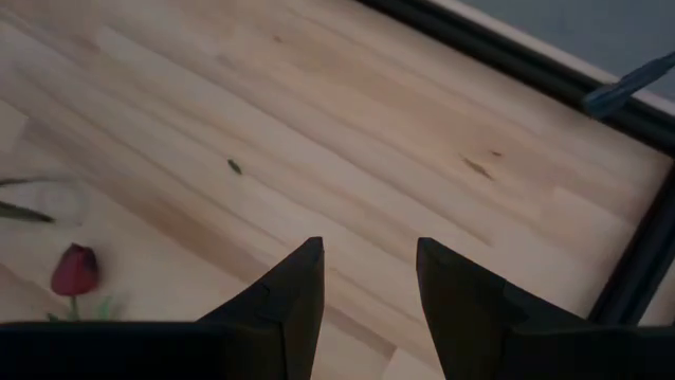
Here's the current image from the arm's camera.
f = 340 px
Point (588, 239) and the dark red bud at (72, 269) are 434 mm apart.
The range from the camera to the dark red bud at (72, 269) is 293 mm.
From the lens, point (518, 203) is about 285 mm away.
